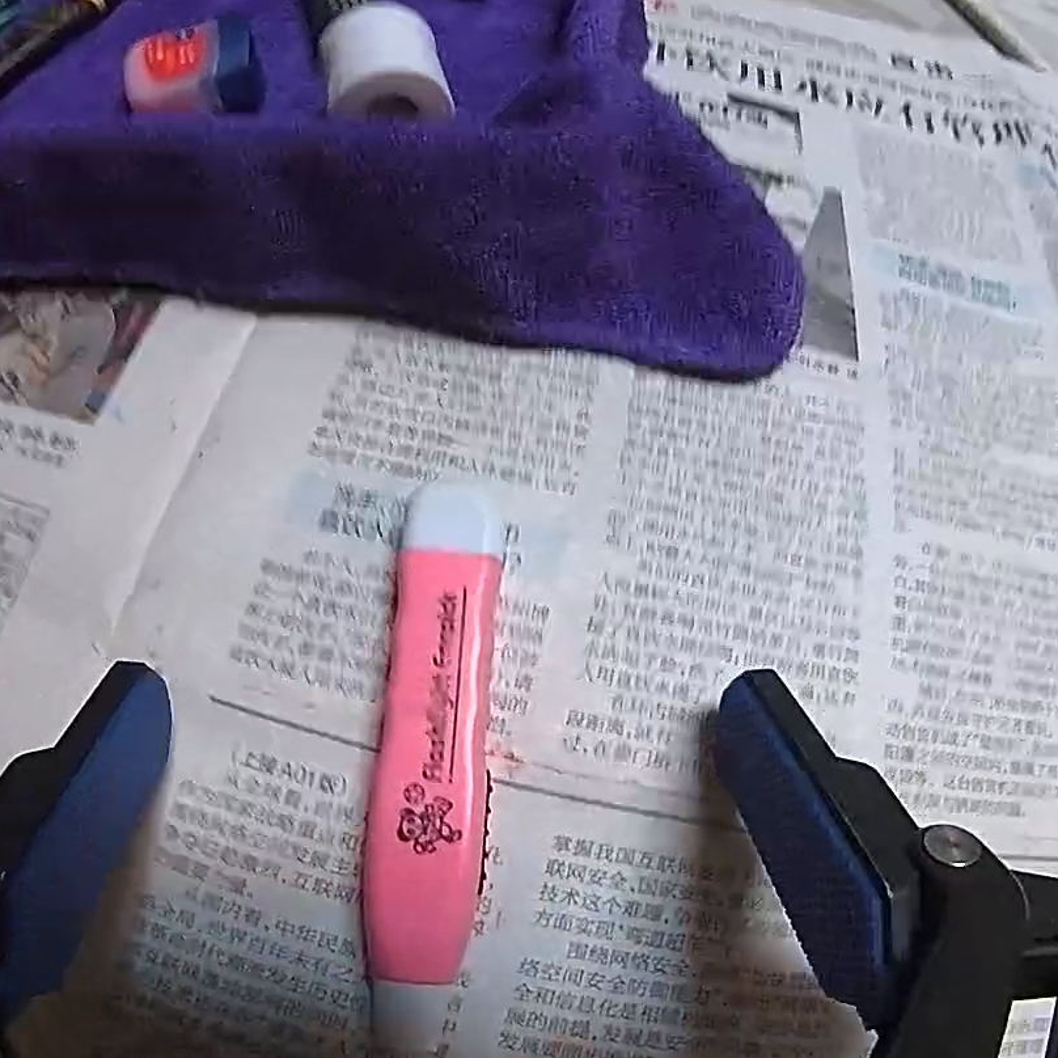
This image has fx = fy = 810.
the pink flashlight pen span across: 1.5 cm
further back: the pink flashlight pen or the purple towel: the purple towel
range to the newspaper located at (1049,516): 13.4 cm
